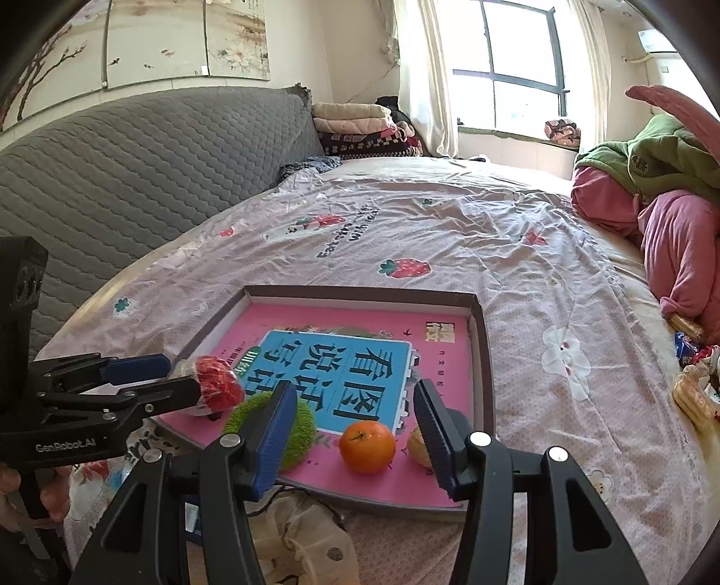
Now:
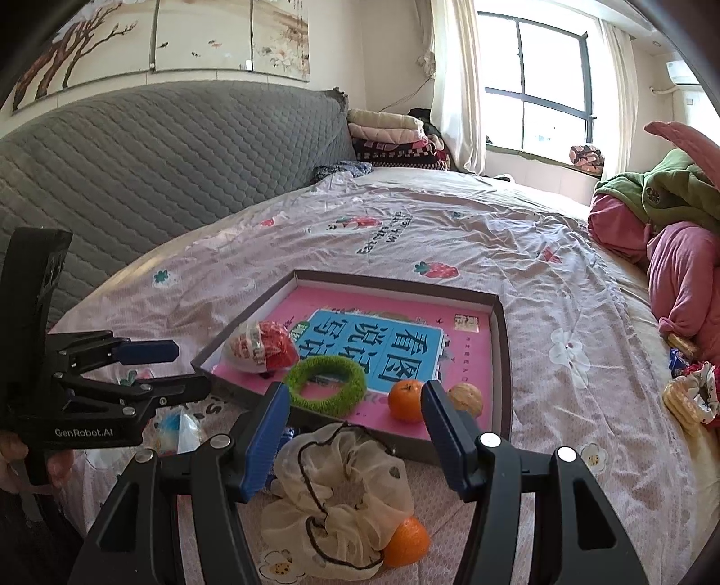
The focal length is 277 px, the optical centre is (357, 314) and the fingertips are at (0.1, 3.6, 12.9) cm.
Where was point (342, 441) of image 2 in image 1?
[278, 510]
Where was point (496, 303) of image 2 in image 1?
[473, 304]
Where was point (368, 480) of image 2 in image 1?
[309, 558]
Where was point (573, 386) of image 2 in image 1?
[572, 399]
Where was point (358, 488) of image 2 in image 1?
[299, 564]
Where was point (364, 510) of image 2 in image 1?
out of view
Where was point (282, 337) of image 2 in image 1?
[221, 375]
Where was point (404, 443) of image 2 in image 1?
[357, 504]
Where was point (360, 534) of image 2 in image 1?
out of view
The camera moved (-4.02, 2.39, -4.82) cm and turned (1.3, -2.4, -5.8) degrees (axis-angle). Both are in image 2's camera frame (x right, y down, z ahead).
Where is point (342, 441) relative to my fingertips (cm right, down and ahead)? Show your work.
Match in image 1: (278, 510)
Lens distortion: too large to triangulate
Depth ~ 16.6 cm
Right of the camera ~ -1.0 cm
Down from the camera ~ 8.2 cm
Offset = (right, down, depth) - fingertips = (-1.0, 8.2, 16.6) - (0.1, 3.6, 12.9) = (-1.1, 4.6, 3.7) cm
Between the fingers? no
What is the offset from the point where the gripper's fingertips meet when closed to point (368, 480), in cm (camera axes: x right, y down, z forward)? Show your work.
Match in image 1: (309, 558)
Lens distortion: too large to triangulate
Depth ~ 13.7 cm
Right of the camera ~ 0.6 cm
Down from the camera ~ 9.4 cm
Offset = (right, down, depth) - fingertips = (0.6, 9.4, 13.7) - (0.1, 3.6, 12.9) = (0.5, 5.8, 0.8) cm
Between the fingers? no
